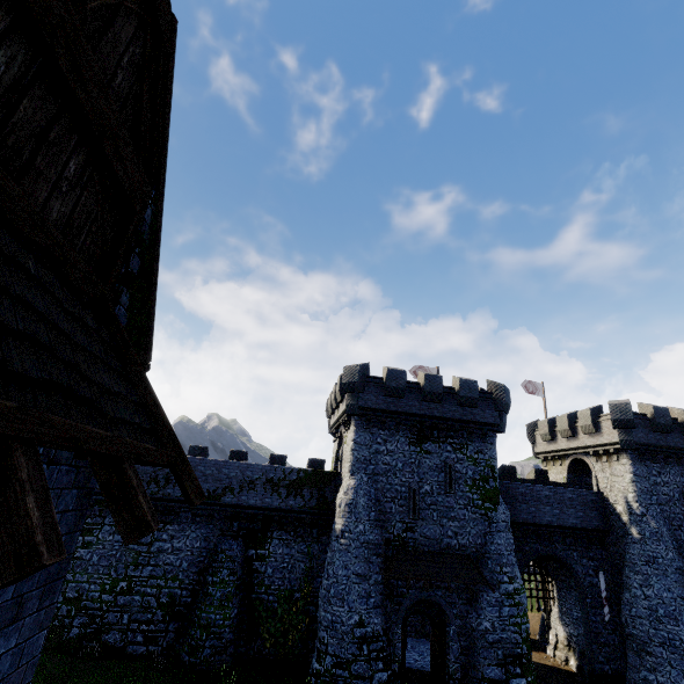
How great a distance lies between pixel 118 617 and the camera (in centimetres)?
2119

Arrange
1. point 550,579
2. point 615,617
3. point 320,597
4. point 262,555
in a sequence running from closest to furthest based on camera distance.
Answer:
1. point 320,597
2. point 262,555
3. point 615,617
4. point 550,579

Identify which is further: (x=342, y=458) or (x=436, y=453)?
(x=342, y=458)

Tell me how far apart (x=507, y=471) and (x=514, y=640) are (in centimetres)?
1326

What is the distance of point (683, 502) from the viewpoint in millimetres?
25146

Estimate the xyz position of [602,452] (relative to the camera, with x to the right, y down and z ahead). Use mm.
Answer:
(19779, 8484, 27708)

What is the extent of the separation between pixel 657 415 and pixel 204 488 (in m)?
31.7

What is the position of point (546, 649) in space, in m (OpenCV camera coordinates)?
(15.49, 23.33, 27.84)

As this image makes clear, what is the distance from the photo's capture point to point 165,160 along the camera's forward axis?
4.13 meters

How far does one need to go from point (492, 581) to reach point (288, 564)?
39.8 feet

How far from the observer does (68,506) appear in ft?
10.9

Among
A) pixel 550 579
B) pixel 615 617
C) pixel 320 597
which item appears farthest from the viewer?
pixel 550 579

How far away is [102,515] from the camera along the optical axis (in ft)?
74.2

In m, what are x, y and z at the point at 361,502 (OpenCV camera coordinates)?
(1.15, 9.42, 21.69)

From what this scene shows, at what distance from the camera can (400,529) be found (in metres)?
22.0

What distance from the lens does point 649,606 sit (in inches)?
881

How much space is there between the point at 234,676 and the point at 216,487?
9.33 meters

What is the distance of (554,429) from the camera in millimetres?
32832

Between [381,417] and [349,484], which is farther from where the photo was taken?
[381,417]

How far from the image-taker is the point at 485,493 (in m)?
23.4

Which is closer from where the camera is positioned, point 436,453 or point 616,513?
point 436,453

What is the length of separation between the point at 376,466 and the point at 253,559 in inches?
371

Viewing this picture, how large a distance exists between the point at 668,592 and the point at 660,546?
2510mm
